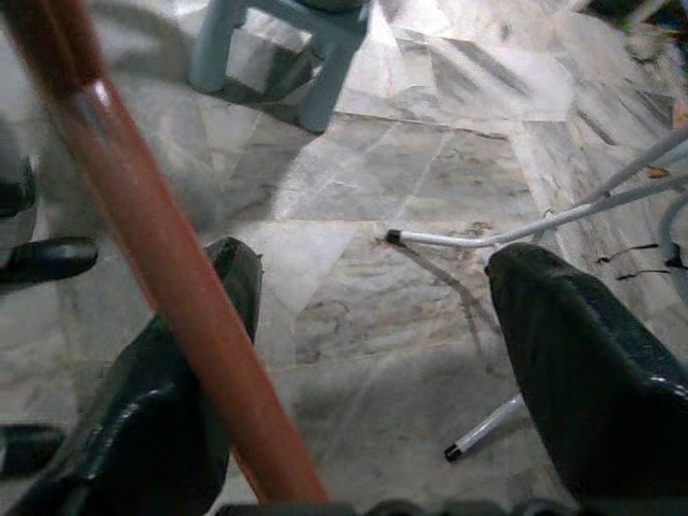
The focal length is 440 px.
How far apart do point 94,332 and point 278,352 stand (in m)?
0.32

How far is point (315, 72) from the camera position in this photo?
1096 millimetres

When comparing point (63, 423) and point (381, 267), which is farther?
point (381, 267)

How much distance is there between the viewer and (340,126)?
106.6cm

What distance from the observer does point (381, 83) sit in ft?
3.88

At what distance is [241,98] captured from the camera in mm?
977

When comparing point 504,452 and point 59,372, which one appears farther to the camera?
point 504,452

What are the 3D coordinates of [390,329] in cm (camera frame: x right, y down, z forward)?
(10.3, 16.2, 93.7)

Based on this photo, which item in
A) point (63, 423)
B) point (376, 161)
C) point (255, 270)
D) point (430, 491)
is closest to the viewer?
point (255, 270)

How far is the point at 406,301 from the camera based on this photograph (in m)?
0.98

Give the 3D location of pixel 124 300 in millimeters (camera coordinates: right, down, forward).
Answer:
(-381, 81, 758)

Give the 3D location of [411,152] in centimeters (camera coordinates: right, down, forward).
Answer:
(17.8, -26.6, 114.1)

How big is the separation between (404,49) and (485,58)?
0.34 meters

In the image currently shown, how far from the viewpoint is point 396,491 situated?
0.83m

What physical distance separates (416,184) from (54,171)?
78.1 cm

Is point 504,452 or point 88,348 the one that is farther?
point 504,452

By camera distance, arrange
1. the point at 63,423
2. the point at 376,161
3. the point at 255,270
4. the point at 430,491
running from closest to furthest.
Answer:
the point at 255,270, the point at 63,423, the point at 430,491, the point at 376,161

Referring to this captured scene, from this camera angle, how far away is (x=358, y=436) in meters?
0.84

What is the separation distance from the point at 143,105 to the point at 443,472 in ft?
3.16

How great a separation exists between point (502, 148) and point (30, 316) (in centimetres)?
123.1

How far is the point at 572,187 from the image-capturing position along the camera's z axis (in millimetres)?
1403

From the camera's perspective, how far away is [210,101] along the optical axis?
0.94 metres

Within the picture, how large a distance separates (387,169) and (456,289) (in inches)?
13.39
